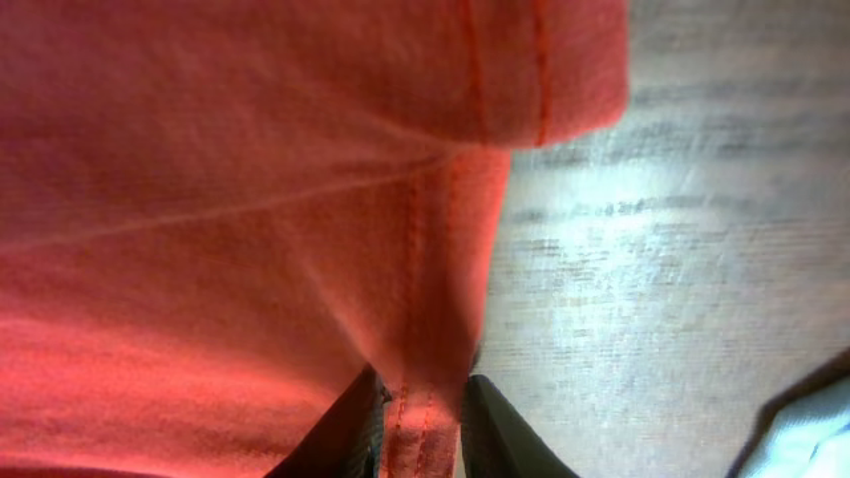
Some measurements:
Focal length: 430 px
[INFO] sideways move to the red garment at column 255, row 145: 2.4 cm to the left.
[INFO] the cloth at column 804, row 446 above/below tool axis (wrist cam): 2.3 cm down.
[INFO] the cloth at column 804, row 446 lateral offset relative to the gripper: 9.8 cm to the right.
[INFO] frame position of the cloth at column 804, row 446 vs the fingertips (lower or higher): Lower.
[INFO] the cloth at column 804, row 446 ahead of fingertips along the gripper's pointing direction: 0.6 cm.
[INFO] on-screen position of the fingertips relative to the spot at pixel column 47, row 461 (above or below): Above.
